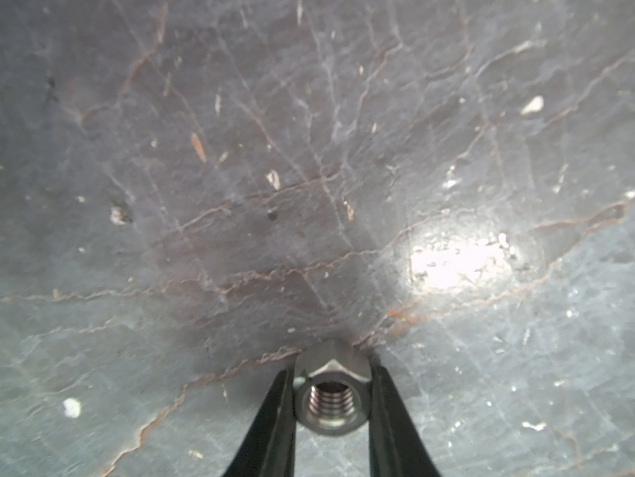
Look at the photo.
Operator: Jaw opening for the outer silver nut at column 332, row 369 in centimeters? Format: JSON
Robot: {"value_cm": 2.3}
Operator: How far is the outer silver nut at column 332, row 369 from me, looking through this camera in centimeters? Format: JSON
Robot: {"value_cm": 8.4}
